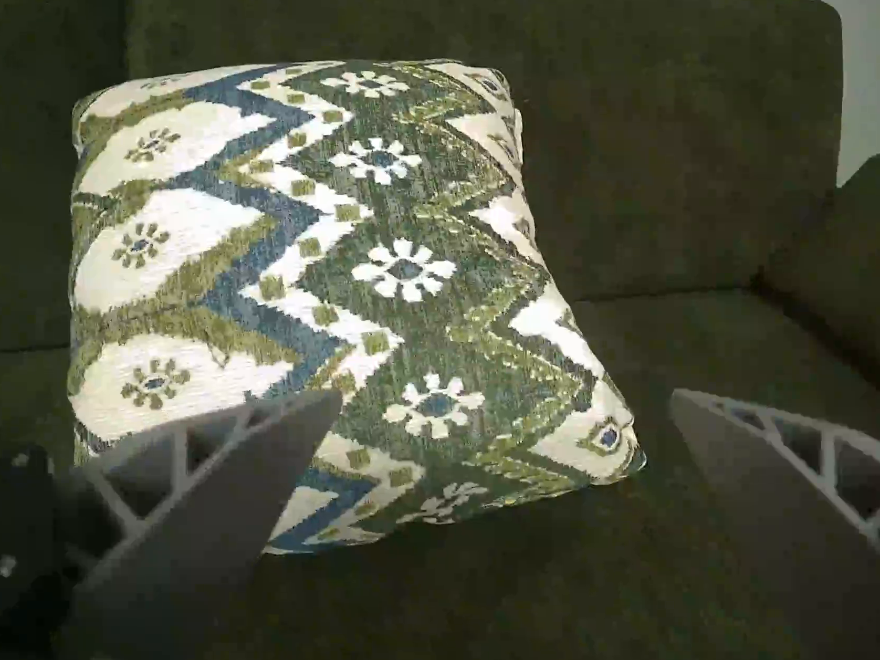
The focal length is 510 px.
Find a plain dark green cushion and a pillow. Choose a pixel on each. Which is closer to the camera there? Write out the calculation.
Plain dark green cushion: at (681, 102), depth: about 64.4 cm
Pillow: at (317, 225), depth: about 30.7 cm
Depths: 30.7 < 64.4
Closer: pillow
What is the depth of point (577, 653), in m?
0.310
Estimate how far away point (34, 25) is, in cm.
41.1
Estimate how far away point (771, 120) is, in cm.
69.2
